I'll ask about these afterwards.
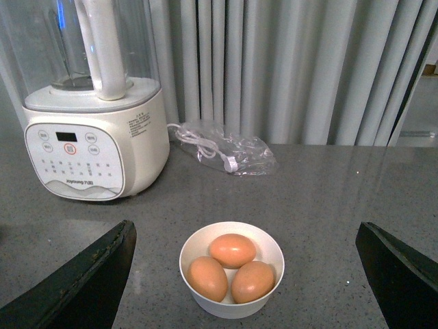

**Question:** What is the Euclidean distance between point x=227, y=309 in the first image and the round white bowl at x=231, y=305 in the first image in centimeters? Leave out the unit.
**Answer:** 1.0

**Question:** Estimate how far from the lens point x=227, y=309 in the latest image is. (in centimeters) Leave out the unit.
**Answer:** 26.7

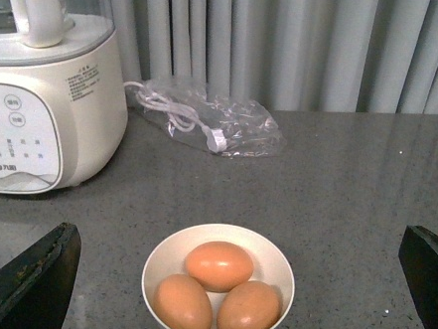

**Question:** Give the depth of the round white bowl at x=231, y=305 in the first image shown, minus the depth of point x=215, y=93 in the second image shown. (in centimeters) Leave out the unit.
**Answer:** -37.1

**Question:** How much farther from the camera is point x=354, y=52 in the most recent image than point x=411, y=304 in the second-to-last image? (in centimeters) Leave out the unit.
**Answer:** 55.3

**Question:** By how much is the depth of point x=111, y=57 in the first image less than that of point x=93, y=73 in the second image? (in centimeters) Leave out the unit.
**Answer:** 5.4

